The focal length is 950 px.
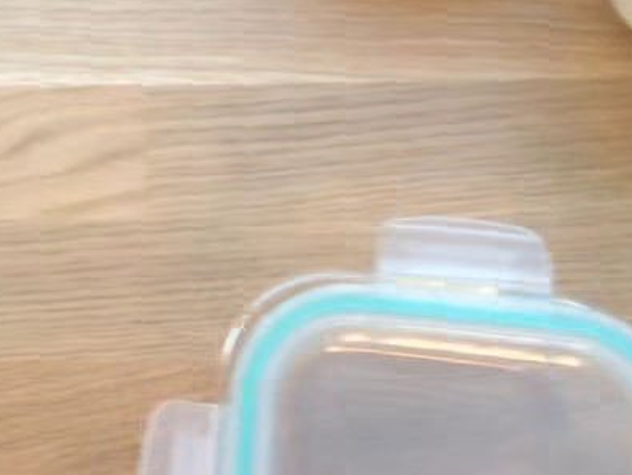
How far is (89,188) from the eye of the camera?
1.124ft

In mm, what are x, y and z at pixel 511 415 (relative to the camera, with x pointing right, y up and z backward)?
(67, -61, -331)

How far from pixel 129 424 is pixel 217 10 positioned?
0.505ft

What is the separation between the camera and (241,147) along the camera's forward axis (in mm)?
346

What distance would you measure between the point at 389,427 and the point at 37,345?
0.13m

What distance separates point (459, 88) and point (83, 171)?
0.14 metres

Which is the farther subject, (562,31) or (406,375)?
(562,31)

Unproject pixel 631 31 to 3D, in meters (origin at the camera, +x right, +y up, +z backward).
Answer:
(0.113, 0.074, -0.355)

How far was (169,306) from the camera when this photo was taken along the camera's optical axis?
13.25 inches

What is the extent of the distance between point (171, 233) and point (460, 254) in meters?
0.10

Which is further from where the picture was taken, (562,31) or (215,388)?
(562,31)

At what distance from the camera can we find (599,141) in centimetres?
34.8

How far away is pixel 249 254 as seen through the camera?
340mm

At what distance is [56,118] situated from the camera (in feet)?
1.14

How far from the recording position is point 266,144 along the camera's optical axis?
0.35 m

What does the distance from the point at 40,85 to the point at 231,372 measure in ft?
0.42

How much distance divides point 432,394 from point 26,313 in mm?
146

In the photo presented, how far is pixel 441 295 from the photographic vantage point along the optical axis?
337mm

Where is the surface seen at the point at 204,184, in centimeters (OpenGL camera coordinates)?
(-4.0, 1.9, -34.3)

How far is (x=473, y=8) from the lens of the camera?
355mm
